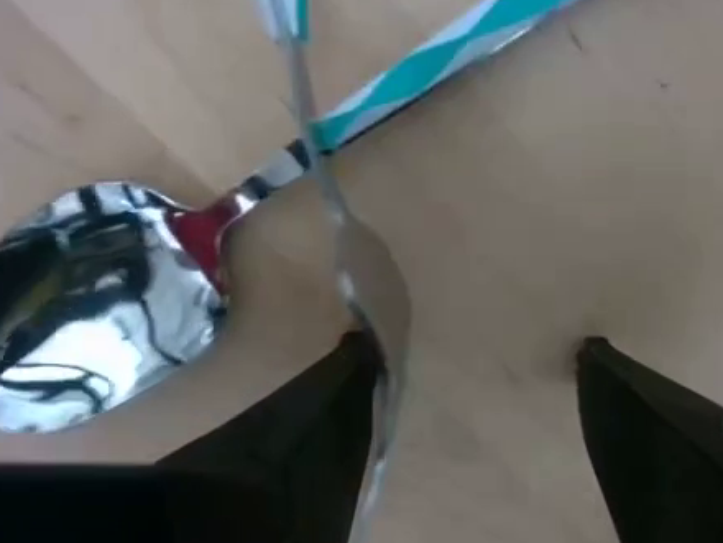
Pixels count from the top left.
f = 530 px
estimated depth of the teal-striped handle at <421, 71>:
8.2 cm
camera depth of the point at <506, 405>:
10.3 cm
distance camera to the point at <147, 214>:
9.3 cm
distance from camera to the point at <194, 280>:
9.6 cm
